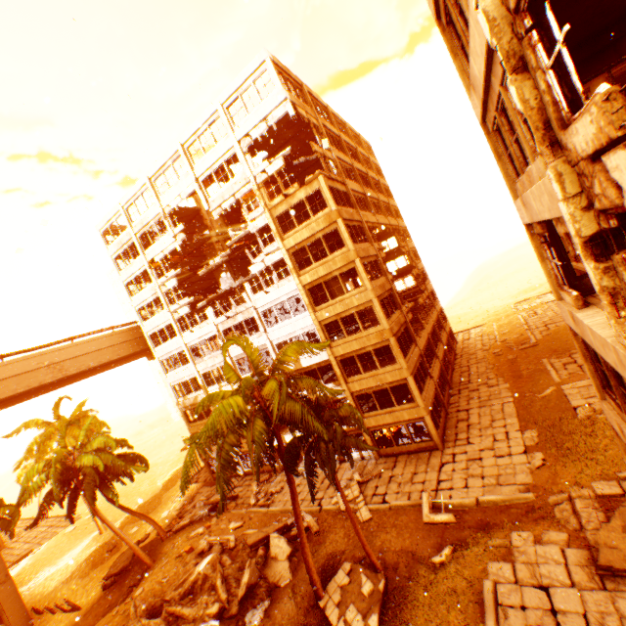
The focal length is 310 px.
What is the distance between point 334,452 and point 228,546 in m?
13.1

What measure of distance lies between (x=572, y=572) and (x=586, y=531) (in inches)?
78.5

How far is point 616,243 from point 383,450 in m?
23.1

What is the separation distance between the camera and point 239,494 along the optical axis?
2831cm

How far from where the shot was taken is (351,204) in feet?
84.3

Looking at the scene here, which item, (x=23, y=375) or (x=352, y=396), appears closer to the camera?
(x=352, y=396)

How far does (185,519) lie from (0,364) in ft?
65.9

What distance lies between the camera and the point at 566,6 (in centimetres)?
544

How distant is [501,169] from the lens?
8.55m

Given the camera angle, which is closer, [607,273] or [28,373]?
[607,273]

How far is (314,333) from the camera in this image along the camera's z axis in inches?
1293

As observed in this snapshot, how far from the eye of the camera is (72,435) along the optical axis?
116 ft

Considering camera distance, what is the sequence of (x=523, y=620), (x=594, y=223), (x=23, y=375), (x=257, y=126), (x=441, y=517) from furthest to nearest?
(x=23, y=375), (x=257, y=126), (x=441, y=517), (x=523, y=620), (x=594, y=223)

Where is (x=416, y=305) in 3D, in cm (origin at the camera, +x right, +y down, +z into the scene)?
(1249, -89, 3788)

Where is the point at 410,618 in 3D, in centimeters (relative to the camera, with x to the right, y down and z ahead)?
(373, 1172, 1200)

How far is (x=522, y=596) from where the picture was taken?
10.8 metres

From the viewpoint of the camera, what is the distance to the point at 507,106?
5.84 m

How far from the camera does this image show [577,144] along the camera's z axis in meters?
3.69

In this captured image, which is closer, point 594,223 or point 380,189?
point 594,223

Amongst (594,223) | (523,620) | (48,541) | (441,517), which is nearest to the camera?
(594,223)

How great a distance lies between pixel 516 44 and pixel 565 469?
18.7 metres

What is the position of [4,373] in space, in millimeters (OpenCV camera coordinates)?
(-25357, 4943, 25719)

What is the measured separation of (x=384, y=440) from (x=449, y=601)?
14.3m
